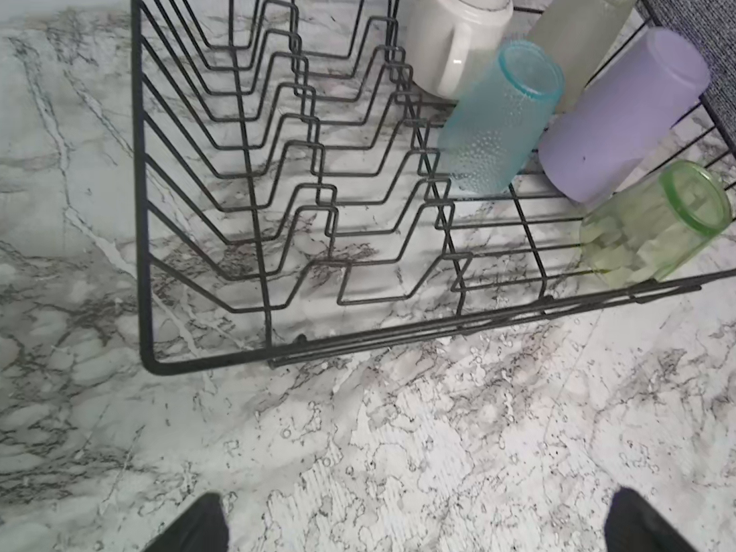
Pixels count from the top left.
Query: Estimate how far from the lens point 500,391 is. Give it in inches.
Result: Close to 13.5 in.
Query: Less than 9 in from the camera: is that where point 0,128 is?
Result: no
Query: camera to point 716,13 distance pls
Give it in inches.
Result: Its depth is about 23.8 in.
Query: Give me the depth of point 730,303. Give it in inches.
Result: Its depth is about 17.3 in.
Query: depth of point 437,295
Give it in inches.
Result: The camera is 14.4 in from point 437,295.
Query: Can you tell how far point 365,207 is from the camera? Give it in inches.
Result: The depth is 15.1 in.
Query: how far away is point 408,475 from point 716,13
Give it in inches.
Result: Around 29.7 in, point to point.
